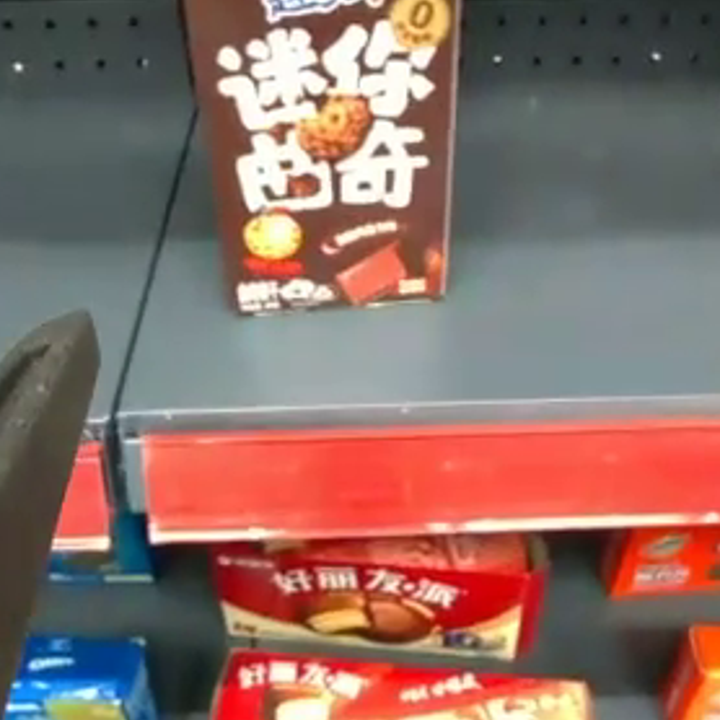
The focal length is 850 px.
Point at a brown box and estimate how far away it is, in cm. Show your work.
Position in the image: (314, 97)
Endpoints: (203, 107), (454, 107)
Apparent span = 454 − 203 = 251 px
Real span ≈ 8.6 cm
Distance from the camera = focal length × real span / apparent span = 850 × 8.6 / 251 = 29.1 cm
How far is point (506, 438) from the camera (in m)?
0.298
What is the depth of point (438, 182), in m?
0.311
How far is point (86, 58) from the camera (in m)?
0.492
